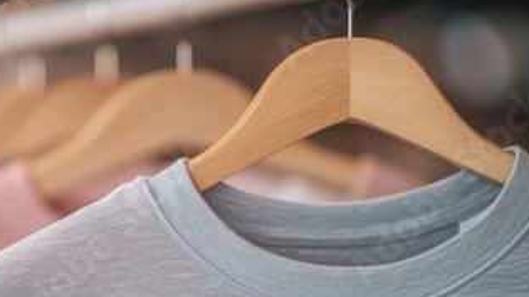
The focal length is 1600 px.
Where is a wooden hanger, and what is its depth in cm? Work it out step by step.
Pixel: (163, 130)
Endpoints: (29, 163), (351, 160)
Size in the image = sqrt((351 - 29)^2 + (163 - 160)^2) = 322 px
Physical size ≈ 20.0 cm
Distance = focal length * physical size / size in the image = 1600 * 20.0 / 322 = 99.4 cm
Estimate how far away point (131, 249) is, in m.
0.82
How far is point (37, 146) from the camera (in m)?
1.13
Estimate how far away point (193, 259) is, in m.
0.82
